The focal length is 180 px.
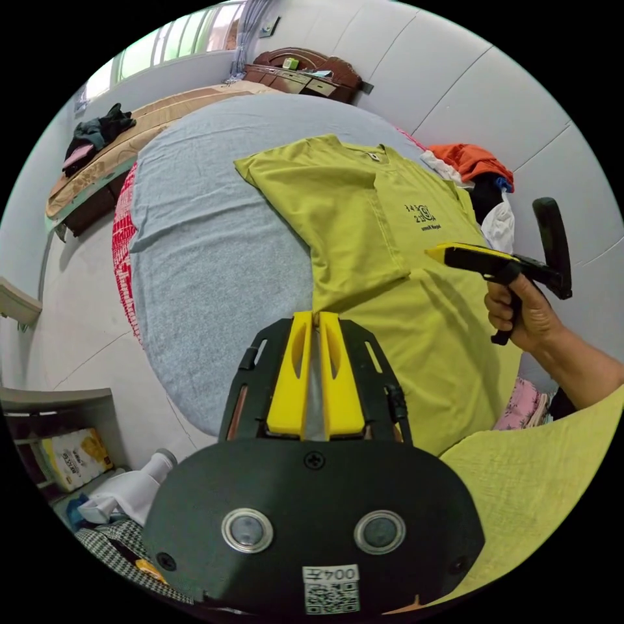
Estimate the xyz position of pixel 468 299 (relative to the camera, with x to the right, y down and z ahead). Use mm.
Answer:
(372, -46, 349)

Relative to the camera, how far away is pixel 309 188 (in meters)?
0.257

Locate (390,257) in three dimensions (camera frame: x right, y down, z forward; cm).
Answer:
(12.2, -10.1, 27.6)

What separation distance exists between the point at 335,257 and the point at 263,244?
101 mm

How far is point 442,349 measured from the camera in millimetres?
280

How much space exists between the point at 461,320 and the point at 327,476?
16.37 inches

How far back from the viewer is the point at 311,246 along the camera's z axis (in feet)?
0.772

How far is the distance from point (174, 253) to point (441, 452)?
0.540 metres

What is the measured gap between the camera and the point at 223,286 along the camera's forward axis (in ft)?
0.667

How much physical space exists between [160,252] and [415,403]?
16.71 inches

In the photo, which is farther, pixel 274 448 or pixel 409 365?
pixel 409 365

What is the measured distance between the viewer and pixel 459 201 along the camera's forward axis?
51.3 centimetres

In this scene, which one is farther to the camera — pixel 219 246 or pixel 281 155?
pixel 281 155

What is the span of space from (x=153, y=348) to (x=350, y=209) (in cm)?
35.0

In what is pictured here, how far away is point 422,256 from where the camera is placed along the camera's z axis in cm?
32.3

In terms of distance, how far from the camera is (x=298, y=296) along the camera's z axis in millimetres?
229

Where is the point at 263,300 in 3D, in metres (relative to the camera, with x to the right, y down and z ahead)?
(-0.063, -0.021, 0.215)

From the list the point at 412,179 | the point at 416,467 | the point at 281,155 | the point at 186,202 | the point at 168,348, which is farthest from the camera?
the point at 412,179

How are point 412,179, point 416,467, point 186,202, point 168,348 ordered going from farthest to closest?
point 412,179
point 186,202
point 168,348
point 416,467

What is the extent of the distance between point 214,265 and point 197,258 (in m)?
0.027

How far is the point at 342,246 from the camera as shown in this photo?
25.2 centimetres

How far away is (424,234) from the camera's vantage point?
35.2 centimetres

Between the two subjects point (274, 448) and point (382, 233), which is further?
point (382, 233)
